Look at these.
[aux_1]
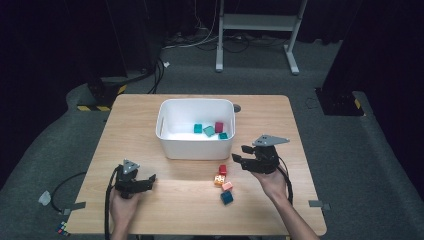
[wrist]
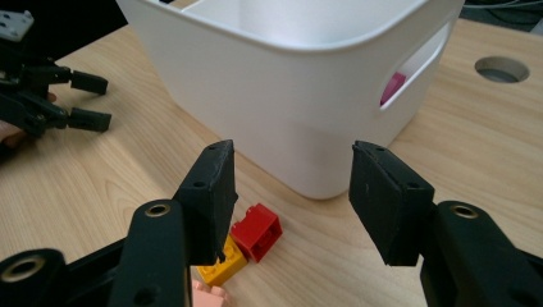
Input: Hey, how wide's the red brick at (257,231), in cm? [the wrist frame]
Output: Roughly 3.3 centimetres.
